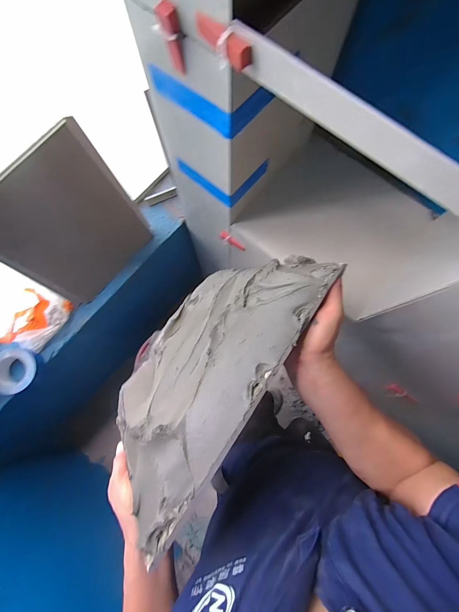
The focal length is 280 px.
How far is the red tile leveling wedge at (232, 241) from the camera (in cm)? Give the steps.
Endpoints: (220, 232), (244, 251)
True size ≈ 7.7 cm
Apparent size = √((244 − 220)² + (251 − 232)²) = 31 px
Depth = focal length × true size / apparent size = 280 × 7.7 / 31 = 69.5 cm
